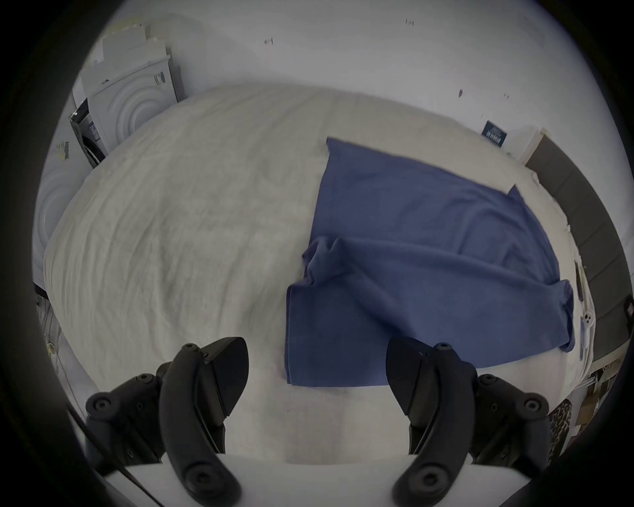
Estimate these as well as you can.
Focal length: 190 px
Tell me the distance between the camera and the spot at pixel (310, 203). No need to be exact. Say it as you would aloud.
twenty-two centimetres
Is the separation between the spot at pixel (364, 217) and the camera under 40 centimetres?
yep
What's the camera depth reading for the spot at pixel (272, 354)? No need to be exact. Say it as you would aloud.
fourteen centimetres
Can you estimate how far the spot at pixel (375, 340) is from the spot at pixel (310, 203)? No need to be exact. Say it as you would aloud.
sixteen centimetres
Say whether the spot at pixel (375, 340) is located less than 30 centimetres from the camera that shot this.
yep
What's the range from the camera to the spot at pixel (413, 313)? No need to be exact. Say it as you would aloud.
sixteen centimetres
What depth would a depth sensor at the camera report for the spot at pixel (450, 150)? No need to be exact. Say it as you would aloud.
thirty-six centimetres
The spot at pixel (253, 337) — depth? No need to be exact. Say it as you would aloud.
fourteen centimetres
